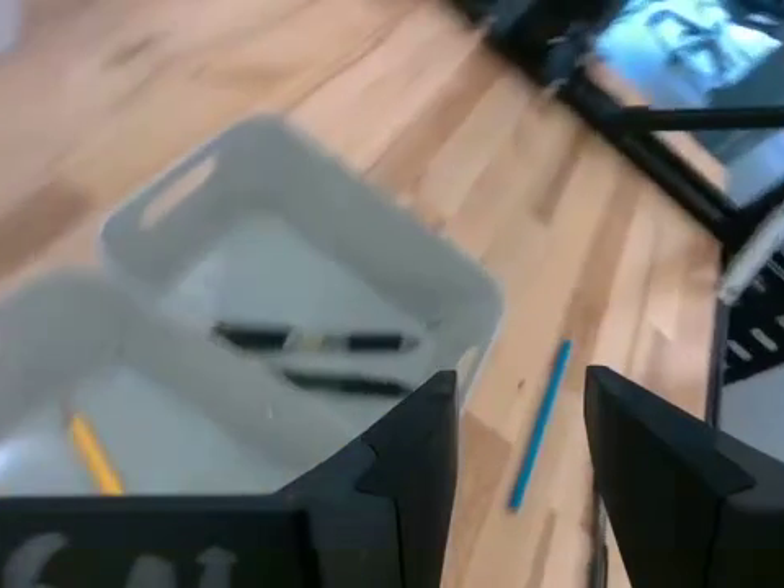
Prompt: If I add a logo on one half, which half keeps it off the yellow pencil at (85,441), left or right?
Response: right

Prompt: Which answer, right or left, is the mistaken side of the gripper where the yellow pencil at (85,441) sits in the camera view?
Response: right

